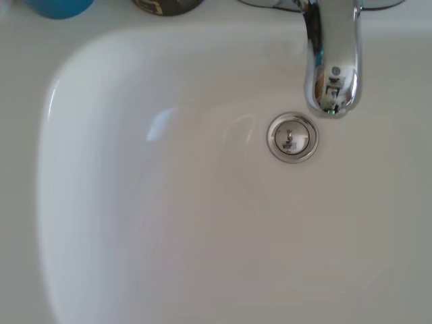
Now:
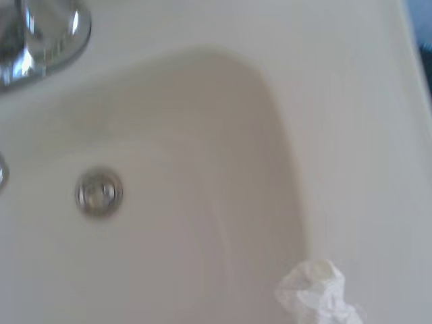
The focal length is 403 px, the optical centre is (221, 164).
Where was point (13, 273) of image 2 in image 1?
[185, 176]
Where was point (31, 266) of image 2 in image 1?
[205, 175]
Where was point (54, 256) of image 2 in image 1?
[233, 172]
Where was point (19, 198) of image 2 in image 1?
[211, 100]
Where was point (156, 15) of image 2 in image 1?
out of view
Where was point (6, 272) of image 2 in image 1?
[177, 172]
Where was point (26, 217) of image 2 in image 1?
[213, 122]
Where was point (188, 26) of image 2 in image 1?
out of view
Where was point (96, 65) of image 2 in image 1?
out of view
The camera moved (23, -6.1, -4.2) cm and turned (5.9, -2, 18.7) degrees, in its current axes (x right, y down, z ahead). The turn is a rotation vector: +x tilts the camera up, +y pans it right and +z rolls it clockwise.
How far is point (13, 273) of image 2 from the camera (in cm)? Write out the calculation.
Same point in image 1: (185, 176)
Lens distortion: small
Corrected for the turn = (185, 176) rotated by (-5.9, 2, -18.7) degrees = (211, 226)
Disparity in x = 211 - 13 = 198 px
Pixels from centre = 211 - 221 = -10 px
Depth = (focal length * move right - pixels from centre * move ahead) / disparity = (403 * 23 - (-10) * (-4.2)) / 198 = (9269 - 42) / 198 = 9227 / 198 = 46.6 cm
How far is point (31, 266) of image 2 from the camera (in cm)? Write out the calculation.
Same point in image 1: (205, 175)
Lens distortion: small
Corrected for the turn = (205, 175) rotated by (-5.9, 2, -18.7) degrees = (230, 218)
Disparity in x = 230 - 31 = 199 px
Pixels from centre = 230 - 221 = 9 px
Depth = (focal length * move right - pixels from centre * move ahead) / disparity = (403 * 23 - 9 * (-4.2)) / 199 = (9269 - (-37.8)) / 199 = 9306.8 / 199 = 46.8 cm
